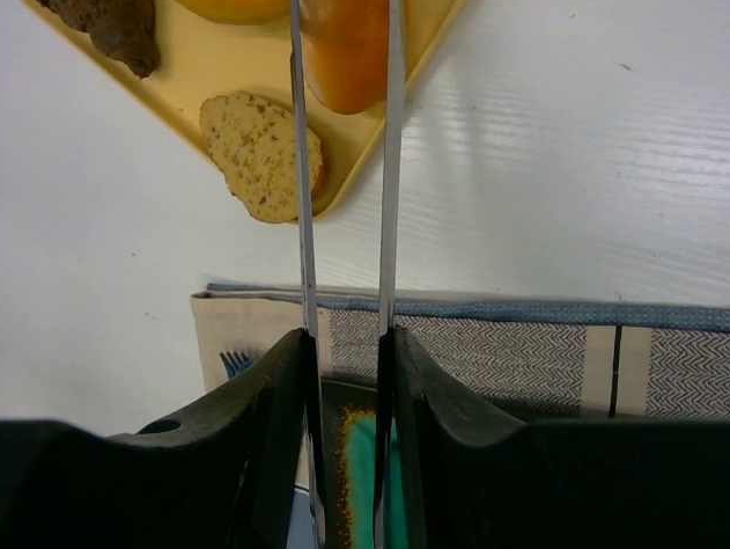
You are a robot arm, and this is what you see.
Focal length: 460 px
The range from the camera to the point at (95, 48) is 31.0 cm.
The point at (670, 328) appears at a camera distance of 21.1 cm.
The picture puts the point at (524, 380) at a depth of 23.8 cm.
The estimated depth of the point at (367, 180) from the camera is 25.7 cm.
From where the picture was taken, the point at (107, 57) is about 30.7 cm away.
